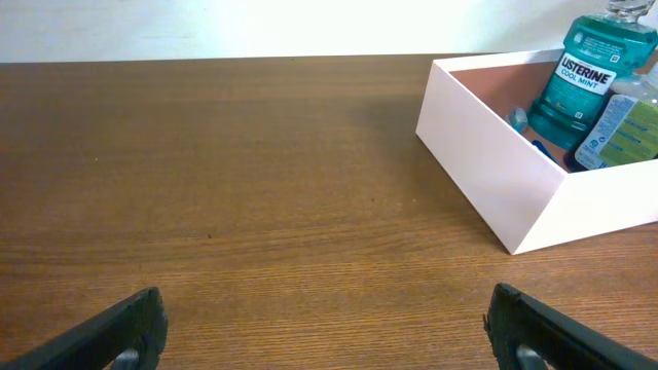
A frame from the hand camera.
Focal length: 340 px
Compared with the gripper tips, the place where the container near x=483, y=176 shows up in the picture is higher.
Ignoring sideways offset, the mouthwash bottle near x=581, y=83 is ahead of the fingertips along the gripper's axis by 30 cm.
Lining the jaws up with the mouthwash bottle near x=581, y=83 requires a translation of 27 cm to the right and 1 cm up.
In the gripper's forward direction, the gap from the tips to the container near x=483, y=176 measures 21 cm.
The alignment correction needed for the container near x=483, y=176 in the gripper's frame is 14 cm to the right and 5 cm down.
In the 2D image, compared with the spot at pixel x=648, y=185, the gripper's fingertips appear lower.
